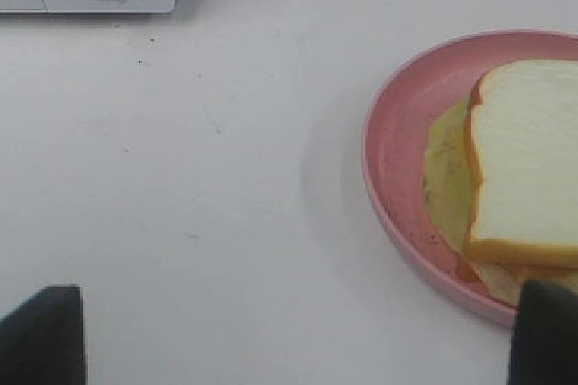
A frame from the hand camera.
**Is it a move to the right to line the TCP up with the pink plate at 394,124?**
Yes

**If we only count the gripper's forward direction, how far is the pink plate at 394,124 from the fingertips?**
The pink plate at 394,124 is 324 mm ahead.

